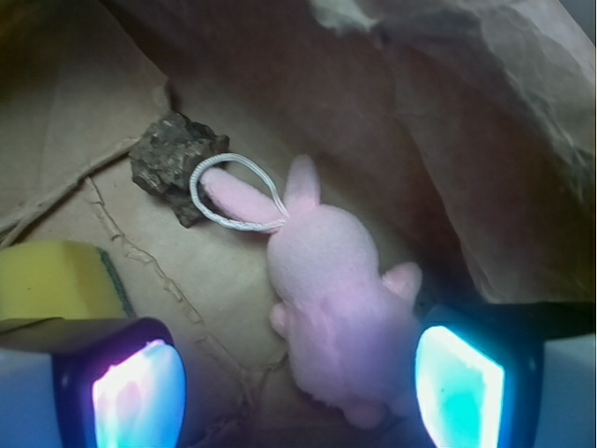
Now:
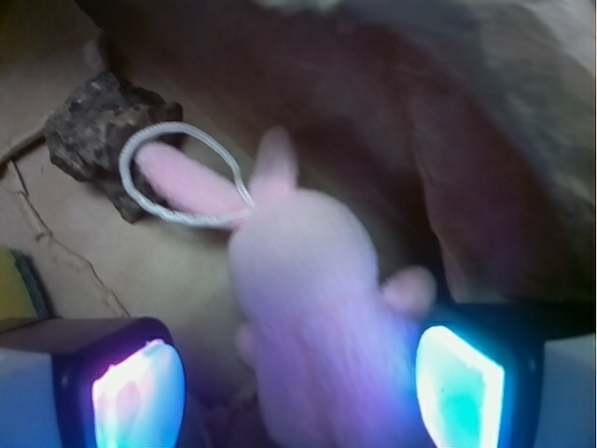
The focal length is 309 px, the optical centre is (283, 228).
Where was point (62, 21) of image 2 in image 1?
[125, 60]
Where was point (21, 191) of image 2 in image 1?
[99, 202]
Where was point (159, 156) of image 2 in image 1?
[219, 179]
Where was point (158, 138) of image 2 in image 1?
[216, 165]
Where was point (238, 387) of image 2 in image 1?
[270, 356]
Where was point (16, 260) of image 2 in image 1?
[101, 255]
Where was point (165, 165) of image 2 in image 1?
[223, 185]
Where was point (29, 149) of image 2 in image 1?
[103, 168]
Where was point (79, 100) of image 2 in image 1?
[155, 134]
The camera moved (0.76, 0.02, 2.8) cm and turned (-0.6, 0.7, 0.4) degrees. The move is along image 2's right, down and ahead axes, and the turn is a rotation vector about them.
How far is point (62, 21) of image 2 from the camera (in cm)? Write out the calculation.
Same point in image 1: (125, 60)
Lens distortion: too large to triangulate
Estimated depth: about 10.0 cm
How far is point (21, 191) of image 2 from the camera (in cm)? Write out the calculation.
Same point in image 1: (99, 202)
Lens distortion: too large to triangulate
Estimated depth: about 9.3 cm
